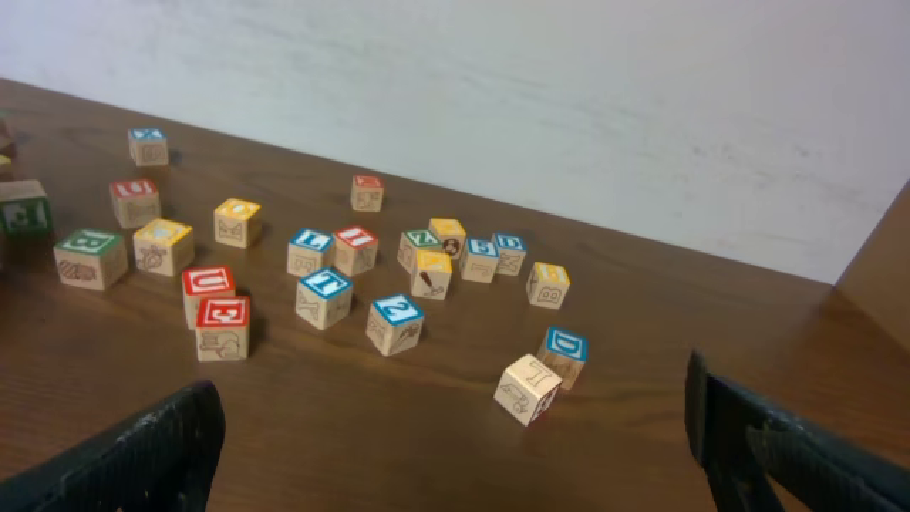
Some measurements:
**Question:** how far in front of the tool tip is the cube located at [395, 315], along the approach
In centimetres, please. Format: JSON
**Answer:** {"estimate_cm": 21.3}

**Question:** Is the block located at [529, 384] located at the right of the gripper, in this picture? Format: JSON
**Answer:** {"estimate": true}

**Question:** Could you tell me how far to the left or right the cube located at [395, 315] is from the fingers, in centimetres? Format: JSON Positive means left.
**Answer:** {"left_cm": 4.1}

**Question:** Give the along-axis distance from the fingertip plane to the block located at [529, 384]. In centimetres, please. Format: JSON
**Answer:** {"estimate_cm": 17.1}

